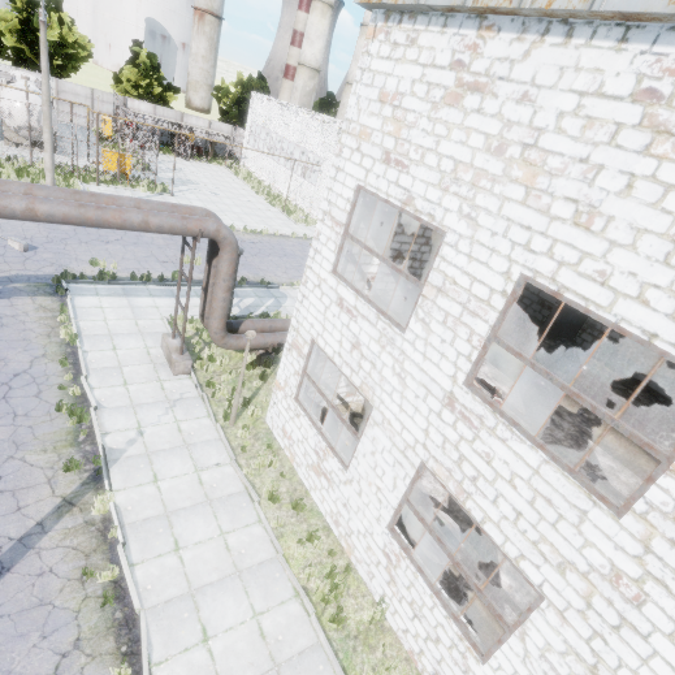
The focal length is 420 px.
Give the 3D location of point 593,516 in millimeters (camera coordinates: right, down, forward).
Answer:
(3473, 2434, 5472)

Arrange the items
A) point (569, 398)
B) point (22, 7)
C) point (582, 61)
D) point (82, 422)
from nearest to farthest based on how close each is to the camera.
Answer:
point (582, 61), point (569, 398), point (82, 422), point (22, 7)

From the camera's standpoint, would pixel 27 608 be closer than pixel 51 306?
Yes

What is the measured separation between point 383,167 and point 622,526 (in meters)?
7.28

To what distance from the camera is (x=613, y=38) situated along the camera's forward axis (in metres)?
5.10

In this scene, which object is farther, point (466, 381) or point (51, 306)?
point (51, 306)

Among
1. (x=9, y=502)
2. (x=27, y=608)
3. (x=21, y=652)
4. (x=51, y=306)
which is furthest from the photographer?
(x=51, y=306)

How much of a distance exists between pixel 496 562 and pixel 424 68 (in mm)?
11495

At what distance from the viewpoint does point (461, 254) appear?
7.05 meters

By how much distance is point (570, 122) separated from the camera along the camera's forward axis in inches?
218

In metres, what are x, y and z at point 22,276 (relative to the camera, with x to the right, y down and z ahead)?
(-12.40, -2.39, 16.86)

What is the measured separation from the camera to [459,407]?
23.6ft

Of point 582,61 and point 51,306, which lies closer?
point 582,61

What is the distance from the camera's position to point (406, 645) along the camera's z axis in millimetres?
8596

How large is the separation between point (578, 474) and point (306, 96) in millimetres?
54796

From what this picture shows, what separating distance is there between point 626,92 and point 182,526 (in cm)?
1122

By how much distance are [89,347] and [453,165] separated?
1297 cm

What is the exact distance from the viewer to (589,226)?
17.7ft

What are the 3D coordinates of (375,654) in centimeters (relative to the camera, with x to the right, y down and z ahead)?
(79, 655, 838)

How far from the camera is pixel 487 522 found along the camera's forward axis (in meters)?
6.85

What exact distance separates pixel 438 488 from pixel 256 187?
121 ft

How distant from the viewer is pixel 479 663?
7104 mm

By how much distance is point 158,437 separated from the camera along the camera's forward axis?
1173cm
